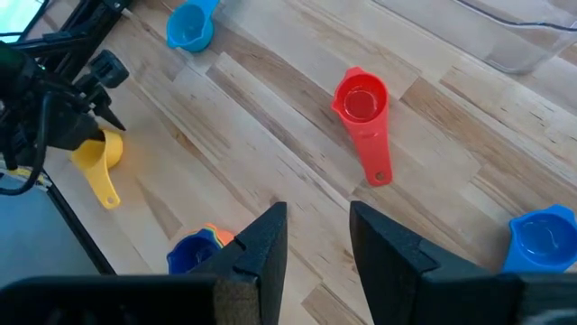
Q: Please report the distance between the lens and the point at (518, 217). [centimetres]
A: 28.3 centimetres.
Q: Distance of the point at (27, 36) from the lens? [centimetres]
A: 57.3 centimetres.
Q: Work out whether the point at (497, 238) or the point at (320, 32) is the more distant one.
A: The point at (320, 32).
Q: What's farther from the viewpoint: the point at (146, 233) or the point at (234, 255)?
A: The point at (146, 233).
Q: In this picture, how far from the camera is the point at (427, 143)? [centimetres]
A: 33.7 centimetres.
